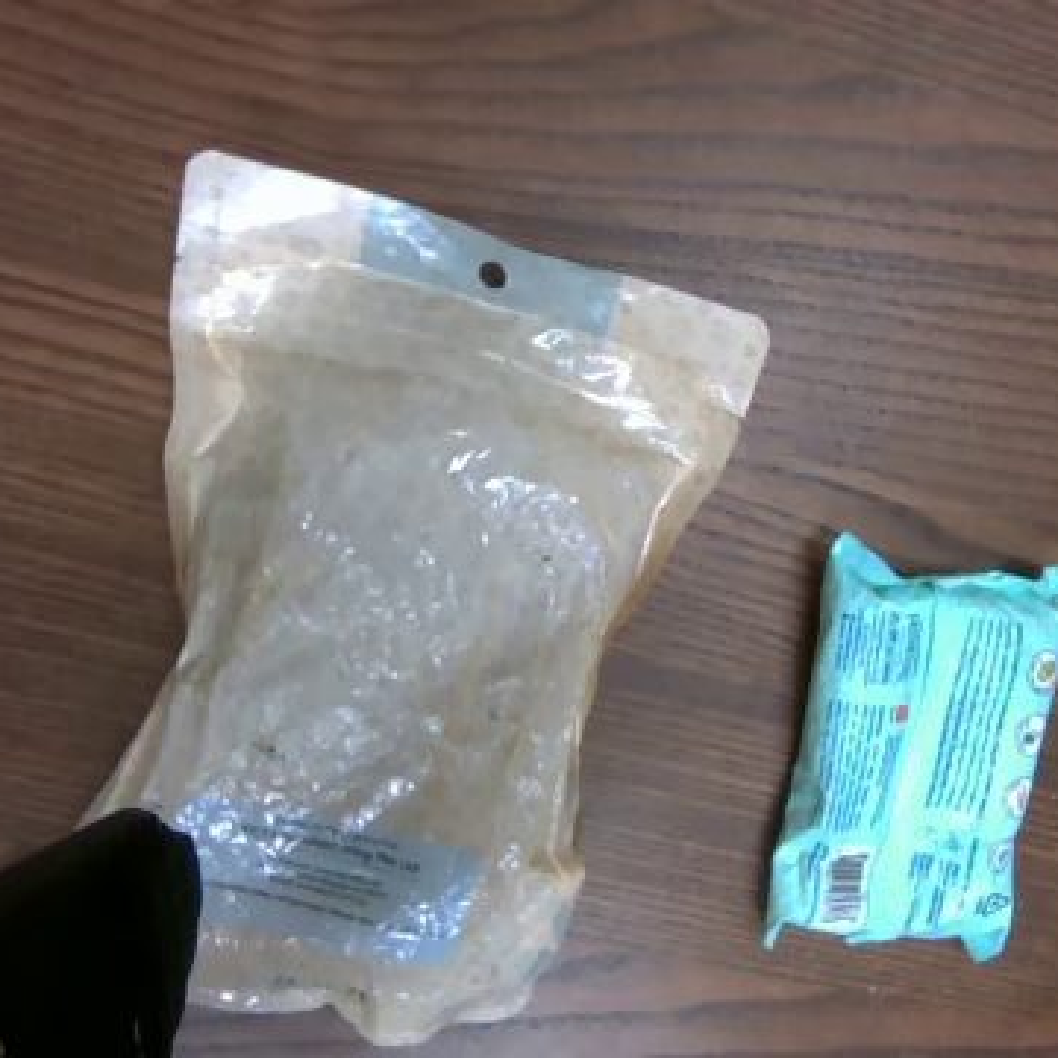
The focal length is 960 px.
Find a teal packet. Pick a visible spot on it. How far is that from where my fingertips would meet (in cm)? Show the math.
Where the fingertips would meet: pixel (624, 869), depth ≈ 9.5 cm
Teal packet: pixel (941, 645), depth ≈ 27.5 cm
Ahead = object depth − fingertip depth = 27.5 − 9.5 = 18.0 cm
Right of the fingertips ≈ 9.0 cm
Down from the fingertips ≈ -0.1 cm
Total distance = √(ahead² + right² + down²) = √(18.0² + 9.0² + (-0.1)²) = 20.1 cm
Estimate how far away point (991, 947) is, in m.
0.30
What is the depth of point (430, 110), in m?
0.27
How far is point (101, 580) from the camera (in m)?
0.27
